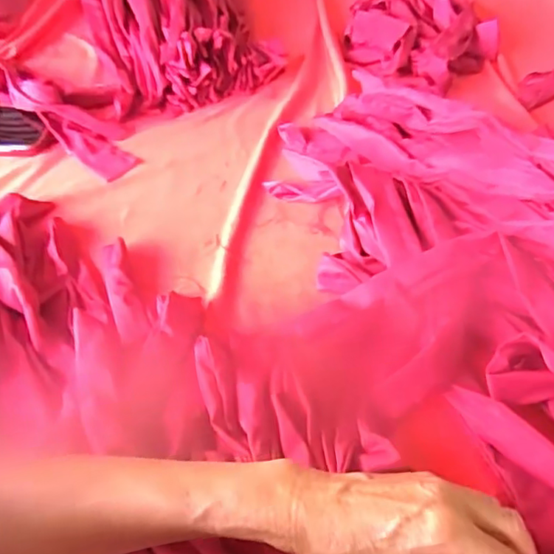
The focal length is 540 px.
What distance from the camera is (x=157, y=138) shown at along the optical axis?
2.277 ft

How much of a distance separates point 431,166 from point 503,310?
0.182 meters

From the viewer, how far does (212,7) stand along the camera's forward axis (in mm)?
789

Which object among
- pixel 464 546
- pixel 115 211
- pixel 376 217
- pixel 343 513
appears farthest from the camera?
pixel 115 211

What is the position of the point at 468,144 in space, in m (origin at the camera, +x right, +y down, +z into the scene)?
(0.190, -0.127, 0.524)

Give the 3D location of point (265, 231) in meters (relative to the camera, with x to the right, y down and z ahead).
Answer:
(-0.005, -0.040, 0.552)

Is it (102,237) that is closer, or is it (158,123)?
(102,237)

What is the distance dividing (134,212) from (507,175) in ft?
1.233

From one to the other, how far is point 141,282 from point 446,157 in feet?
1.028

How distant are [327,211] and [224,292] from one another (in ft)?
0.450

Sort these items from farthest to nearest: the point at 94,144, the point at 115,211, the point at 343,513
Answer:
the point at 94,144, the point at 115,211, the point at 343,513

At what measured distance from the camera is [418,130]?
56.8 cm

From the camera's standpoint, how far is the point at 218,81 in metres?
0.722

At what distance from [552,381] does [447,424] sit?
0.263ft

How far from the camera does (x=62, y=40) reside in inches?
35.54

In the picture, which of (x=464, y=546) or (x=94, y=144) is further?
(x=94, y=144)

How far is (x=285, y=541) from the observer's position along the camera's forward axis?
0.884 ft

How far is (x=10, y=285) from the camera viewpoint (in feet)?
1.697

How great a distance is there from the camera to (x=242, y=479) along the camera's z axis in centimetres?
29.6

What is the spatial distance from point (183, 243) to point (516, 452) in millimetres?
369

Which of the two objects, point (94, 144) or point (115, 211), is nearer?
point (115, 211)

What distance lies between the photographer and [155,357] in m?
0.443

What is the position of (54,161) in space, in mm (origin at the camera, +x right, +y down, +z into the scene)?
(-235, -118, 685)
